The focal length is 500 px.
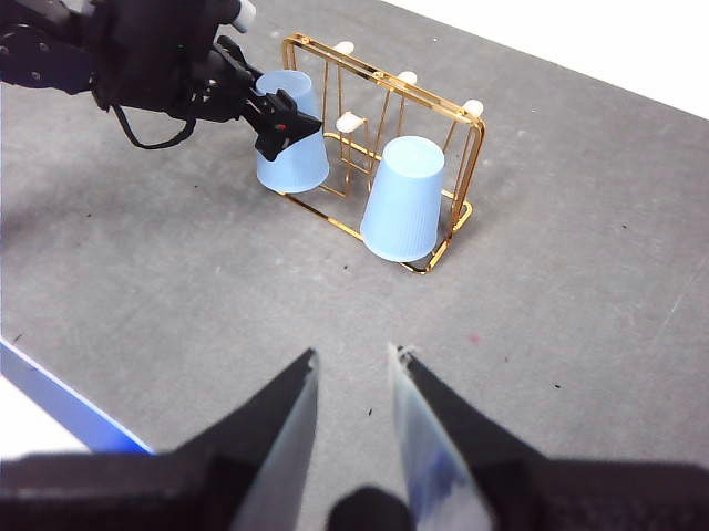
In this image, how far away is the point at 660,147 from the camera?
0.693 meters

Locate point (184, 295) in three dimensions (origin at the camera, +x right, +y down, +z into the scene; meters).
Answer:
(-0.185, 0.033, 0.518)

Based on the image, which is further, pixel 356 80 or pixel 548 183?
pixel 356 80

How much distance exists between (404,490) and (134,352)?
0.923ft

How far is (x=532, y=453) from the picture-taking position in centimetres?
8.3

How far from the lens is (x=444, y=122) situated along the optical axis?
69.8cm

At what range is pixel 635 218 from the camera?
617 millimetres

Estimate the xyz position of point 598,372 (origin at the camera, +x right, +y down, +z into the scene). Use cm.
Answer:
(23.3, 10.8, 49.8)

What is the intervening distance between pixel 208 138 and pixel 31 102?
0.815ft

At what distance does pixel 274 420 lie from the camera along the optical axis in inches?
3.52

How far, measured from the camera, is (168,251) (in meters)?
0.548

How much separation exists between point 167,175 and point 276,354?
27.8 cm

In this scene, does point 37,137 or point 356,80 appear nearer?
point 37,137

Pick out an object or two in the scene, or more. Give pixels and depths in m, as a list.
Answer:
- rack (443,111): 0.449 m

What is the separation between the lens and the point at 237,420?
3.51 inches

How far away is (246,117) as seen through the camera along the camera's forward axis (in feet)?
1.502

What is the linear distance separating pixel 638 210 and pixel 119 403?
0.618m

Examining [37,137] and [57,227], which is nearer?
[57,227]
